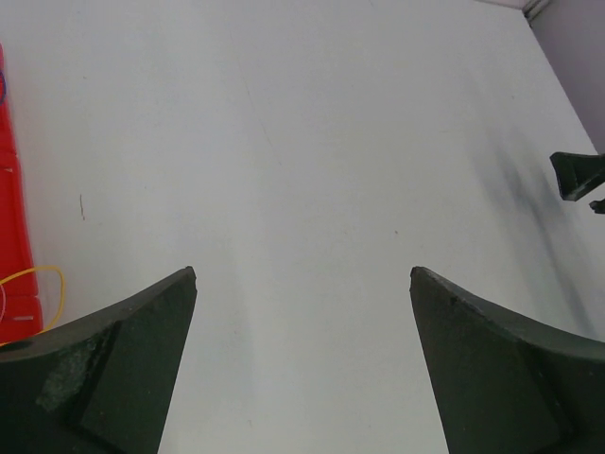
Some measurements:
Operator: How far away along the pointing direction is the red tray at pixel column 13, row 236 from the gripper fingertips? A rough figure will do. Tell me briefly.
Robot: 3 inches ahead.
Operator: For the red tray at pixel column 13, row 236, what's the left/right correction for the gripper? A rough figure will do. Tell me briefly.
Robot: About 8 inches to the left, I think.
